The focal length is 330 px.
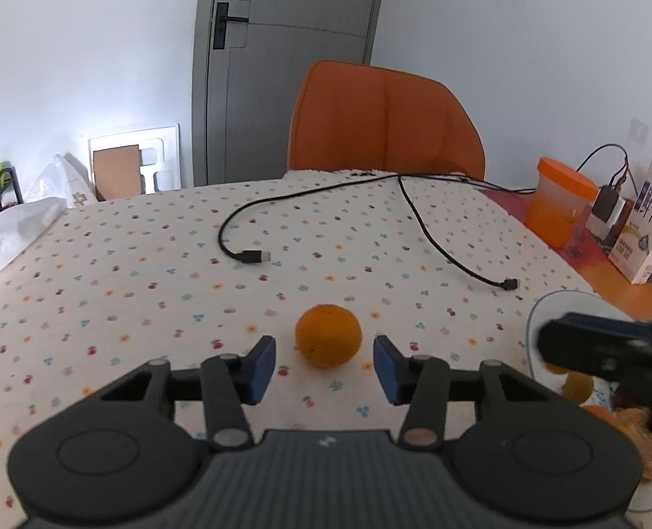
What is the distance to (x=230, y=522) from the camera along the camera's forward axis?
36mm

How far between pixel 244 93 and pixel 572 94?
133.0 centimetres

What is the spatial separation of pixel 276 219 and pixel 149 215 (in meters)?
0.14

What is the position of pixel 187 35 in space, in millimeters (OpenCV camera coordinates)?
(-608, -1006, 1061)

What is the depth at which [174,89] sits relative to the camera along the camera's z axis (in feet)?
3.92

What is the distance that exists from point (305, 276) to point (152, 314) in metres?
0.12

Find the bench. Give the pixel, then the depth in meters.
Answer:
(112, 280), 0.221 meters

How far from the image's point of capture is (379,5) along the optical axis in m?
1.24

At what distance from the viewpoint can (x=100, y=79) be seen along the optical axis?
1.00 meters

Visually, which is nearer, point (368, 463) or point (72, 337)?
point (368, 463)

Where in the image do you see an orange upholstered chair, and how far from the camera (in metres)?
(386, 118), 0.643 metres

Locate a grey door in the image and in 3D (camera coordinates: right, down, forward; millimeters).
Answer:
(286, 63), at (-189, -958, 1319)

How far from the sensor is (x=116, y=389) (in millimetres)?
72

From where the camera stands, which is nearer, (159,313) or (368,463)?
(368,463)

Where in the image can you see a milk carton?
[648,219]

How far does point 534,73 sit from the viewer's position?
2.271 ft

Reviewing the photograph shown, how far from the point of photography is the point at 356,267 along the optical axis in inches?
10.89

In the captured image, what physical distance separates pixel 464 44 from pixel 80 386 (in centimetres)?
132.8

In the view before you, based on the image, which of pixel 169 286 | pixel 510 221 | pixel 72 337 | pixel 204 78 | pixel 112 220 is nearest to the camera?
pixel 72 337

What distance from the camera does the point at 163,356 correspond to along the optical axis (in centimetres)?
17.8

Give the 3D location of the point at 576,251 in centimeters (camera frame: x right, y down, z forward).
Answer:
(38.8, -2.1, 39.1)
